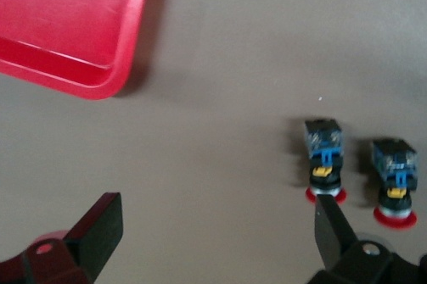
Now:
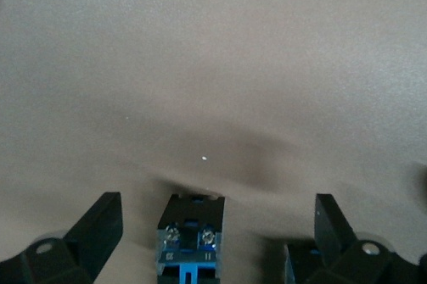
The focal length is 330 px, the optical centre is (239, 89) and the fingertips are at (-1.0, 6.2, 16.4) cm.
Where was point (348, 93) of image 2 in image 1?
[399, 51]
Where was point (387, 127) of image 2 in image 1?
[424, 67]
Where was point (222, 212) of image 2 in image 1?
[337, 124]
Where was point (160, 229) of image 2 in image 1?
[309, 134]
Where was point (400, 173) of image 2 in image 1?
out of view
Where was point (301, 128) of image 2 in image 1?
[374, 74]
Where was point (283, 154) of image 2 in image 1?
[365, 91]
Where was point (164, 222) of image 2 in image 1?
[309, 131]
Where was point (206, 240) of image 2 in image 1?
[333, 137]
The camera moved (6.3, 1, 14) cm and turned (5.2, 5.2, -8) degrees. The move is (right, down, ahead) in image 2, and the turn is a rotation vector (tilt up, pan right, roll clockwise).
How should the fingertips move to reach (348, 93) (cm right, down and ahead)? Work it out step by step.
Match in image 1: (399, 51)
Lens distortion: small, but there's too little parallax to triangulate reliably
Estimated depth ≈ 16.9 cm
Right of the camera = (x - centre x) × depth / focal length = (348 - 239) × 16.9 / 330 = 5.6 cm
Down from the camera = (y - centre y) × depth / focal length = (93 - 89) × 16.9 / 330 = 0.2 cm
From the fingertips = (right, down, depth) - fingertips = (5.6, 0.2, 16.9) - (-1.0, 6.2, 16.4) = (6.6, -6.0, 0.5) cm
Between the fingers? no
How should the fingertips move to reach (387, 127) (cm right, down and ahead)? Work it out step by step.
Match in image 1: (424, 67)
Lens distortion: small
With the camera's turn undone = (424, 67) rotated by (-5.2, -5.2, 8) degrees = (386, 120)
Shift in y = 120 - 127 = -7 px, too small to triangulate
Estimated depth ≈ 17.2 cm
Right of the camera = (x - centre x) × depth / focal length = (387 - 239) × 17.2 / 330 = 7.7 cm
Down from the camera = (y - centre y) × depth / focal length = (127 - 89) × 17.2 / 330 = 2.0 cm
From the fingertips = (right, down, depth) - fingertips = (7.7, 2.0, 17.2) - (-1.0, 6.2, 16.4) = (8.7, -4.2, 0.8) cm
Between the fingers? no
